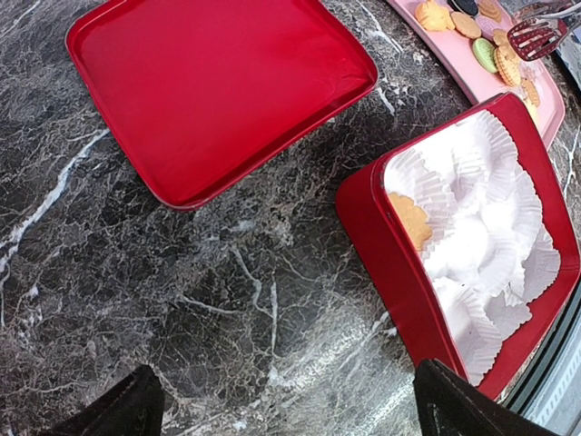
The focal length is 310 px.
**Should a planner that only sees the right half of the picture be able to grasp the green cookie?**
yes

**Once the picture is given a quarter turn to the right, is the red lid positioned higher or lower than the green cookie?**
higher

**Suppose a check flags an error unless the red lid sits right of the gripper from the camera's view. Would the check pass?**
no

